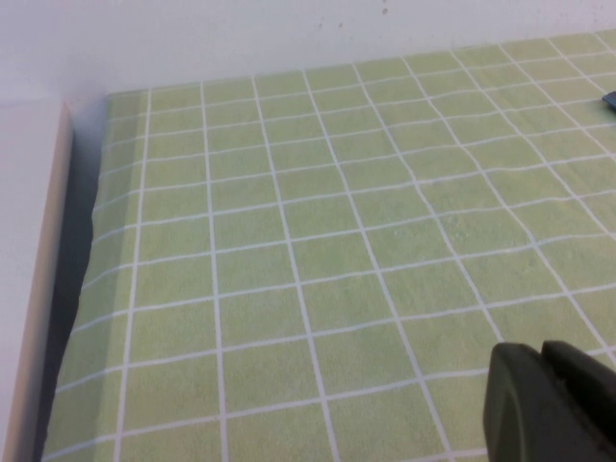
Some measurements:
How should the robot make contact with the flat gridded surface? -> Approach it slowly and touch it lightly so the surface doesn't get scratched.
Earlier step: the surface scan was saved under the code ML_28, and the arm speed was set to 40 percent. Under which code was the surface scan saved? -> The surface scan was saved under the code ML_28.
I want the depth gap: how far behind the spot at pixel (320,442) is the spot at pixel (127,261) in centimetres? -> 11.2 centimetres
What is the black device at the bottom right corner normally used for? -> Grasping and picking up objects
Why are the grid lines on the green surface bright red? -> The grid lines aren't red; they are a pale, whitish colour.
Which object has the greater depth, the point seen at (610,100) or the pale raised ledge seen at (28,280)? -> the point seen at (610,100)
